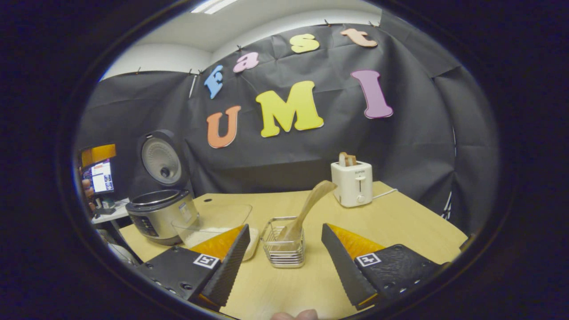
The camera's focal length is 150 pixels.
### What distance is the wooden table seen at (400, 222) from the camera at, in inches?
Approximately 12.1 in.

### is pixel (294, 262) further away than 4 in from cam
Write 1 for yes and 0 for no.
1

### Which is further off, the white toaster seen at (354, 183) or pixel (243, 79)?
Pixel (243, 79).

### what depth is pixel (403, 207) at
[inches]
Approximately 14.8 in.

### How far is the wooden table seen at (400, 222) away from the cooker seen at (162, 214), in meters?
Approximately 0.685 m.

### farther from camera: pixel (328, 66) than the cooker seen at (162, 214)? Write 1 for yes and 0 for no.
1

